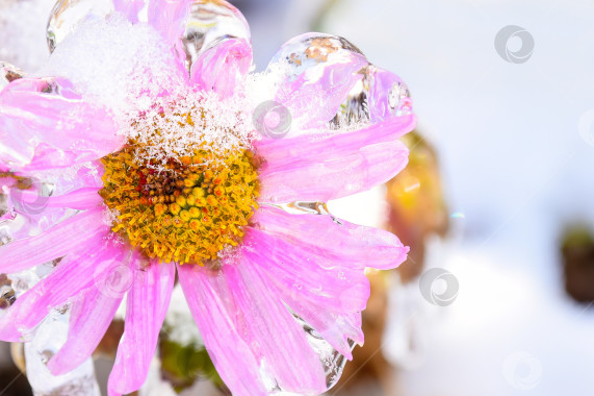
How wide is the pink aster flower where the fingers would close on it? I need it in inches.
Answer: Best guess: 1.9 inches.
How long is the pink petal at pixel <351, 138> physically? I need it in inches.
Answer: Probably 0.7 inches.
how long the yellow flower center is? I need it in inches.
Answer: I make the yellow flower center about 0.7 inches.
